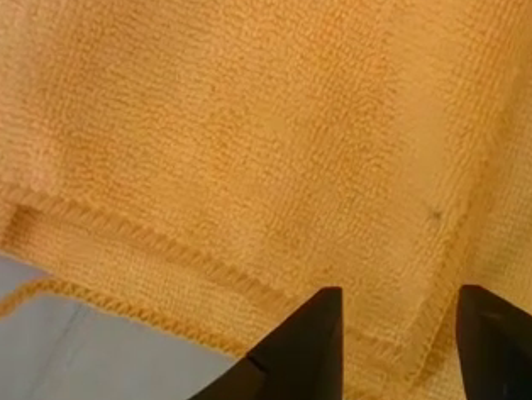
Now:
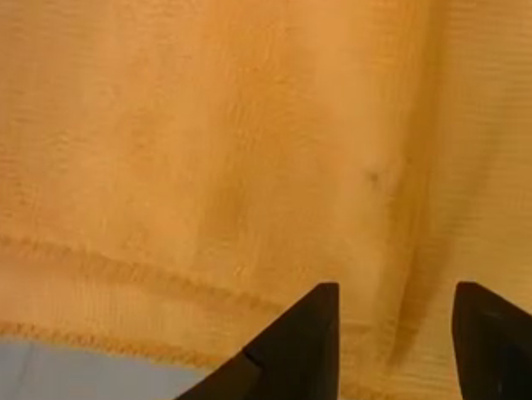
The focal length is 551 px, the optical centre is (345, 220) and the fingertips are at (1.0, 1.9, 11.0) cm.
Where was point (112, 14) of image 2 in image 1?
[222, 21]
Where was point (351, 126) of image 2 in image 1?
[422, 164]
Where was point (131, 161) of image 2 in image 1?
[211, 157]
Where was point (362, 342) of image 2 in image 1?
[395, 361]
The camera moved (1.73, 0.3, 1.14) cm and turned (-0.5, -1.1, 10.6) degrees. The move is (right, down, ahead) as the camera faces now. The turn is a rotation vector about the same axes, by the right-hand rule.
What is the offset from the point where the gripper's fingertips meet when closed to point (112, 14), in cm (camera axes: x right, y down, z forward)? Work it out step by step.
Same point in image 1: (222, 21)
Lens distortion: small
With the camera's turn undone = (222, 21) rotated by (0.5, 1.1, -10.6) degrees = (198, 42)
Disparity in x = 198 - 112 = 86 px
Pixels from centre = 198 - 345 = -147 px
Depth = (focal length · move right - pixels from centre · move ahead) / disparity = (551 · 1.73 - (-147) · 1.14) / 86 = (953.23 - (-167.58)) / 86 = 1120.81 / 86 = 13.0 cm
Right of the camera = (x - centre x) · depth / focal length = (112 - 345) · 13.0 / 551 = -5.5 cm
Down from the camera = (y - centre y) · depth / focal length = (14 - 220) · 13.0 / 551 = -4.9 cm
Offset = (right, down, depth) - fingertips = (-5.5, -4.9, 13.0) - (1.0, 1.9, 11.0) = (-6.5, -6.8, 2.0) cm
Would closing now pinch that exact spot? no
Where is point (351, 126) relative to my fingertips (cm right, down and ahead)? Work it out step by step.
Same point in image 1: (422, 164)
Lens distortion: small
With the camera's turn undone = (422, 164) rotated by (0.5, 1.1, -10.6) degrees = (421, 145)
Disparity in x = 421 - 351 = 70 px
Pixels from centre = 421 - 345 = 76 px
Depth = (focal length · move right - pixels from centre · move ahead) / disparity = (551 · 1.73 - 76 · 1.14) / 70 = (953.23 - 86.64) / 70 = 866.59 / 70 = 12.4 cm
Right of the camera = (x - centre x) · depth / focal length = (351 - 345) · 12.4 / 551 = 0.1 cm
Down from the camera = (y - centre y) · depth / focal length = (126 - 220) · 12.4 / 551 = -2.1 cm
Offset = (right, down, depth) - fingertips = (0.1, -2.1, 12.4) - (1.0, 1.9, 11.0) = (-0.9, -4.0, 1.4) cm
Would closing now pinch that exact spot? no
